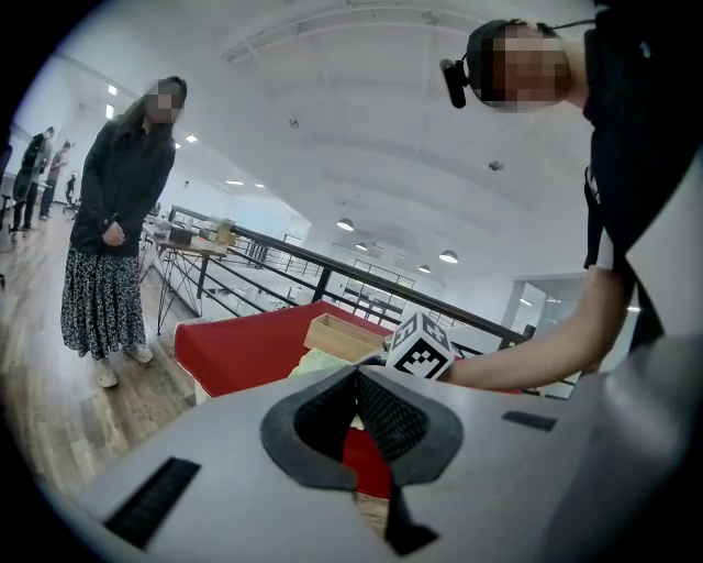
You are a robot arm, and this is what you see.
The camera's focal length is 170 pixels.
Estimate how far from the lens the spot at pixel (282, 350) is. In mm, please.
I'd estimate 378 mm.
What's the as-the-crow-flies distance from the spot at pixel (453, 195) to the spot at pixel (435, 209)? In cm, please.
My estimate is 70.4 cm.
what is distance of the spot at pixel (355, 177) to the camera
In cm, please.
About 390.5 cm.
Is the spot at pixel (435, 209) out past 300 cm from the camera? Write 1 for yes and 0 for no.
1
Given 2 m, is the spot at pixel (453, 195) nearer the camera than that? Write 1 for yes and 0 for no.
0
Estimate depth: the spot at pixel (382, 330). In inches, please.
Depth: 38.3 in.
